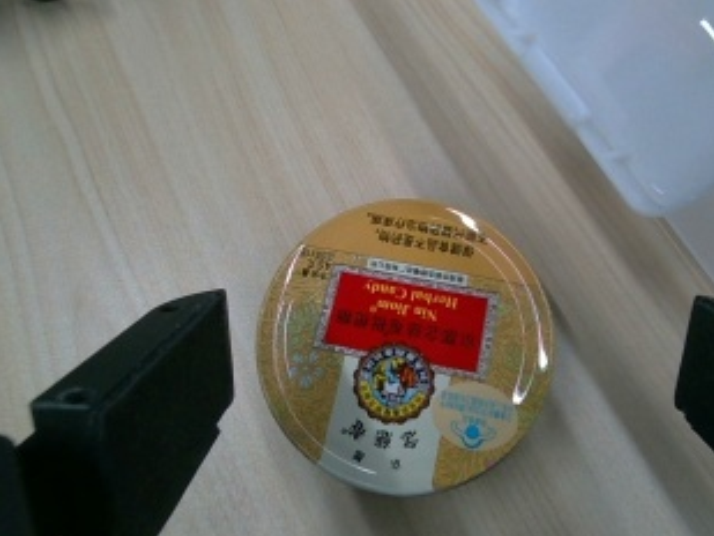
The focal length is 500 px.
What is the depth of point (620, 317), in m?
0.143
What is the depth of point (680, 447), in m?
0.131
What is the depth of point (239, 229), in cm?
15.4
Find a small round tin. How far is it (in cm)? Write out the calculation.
Location: (405, 319)
Endpoints: (404, 199), (404, 493)
Size in pixels = 493 − 199 = 294 px
True size ≈ 7.0 cm
Depth = focal length × true size / size in pixels = 500 × 7.0 / 294 = 11.9 cm
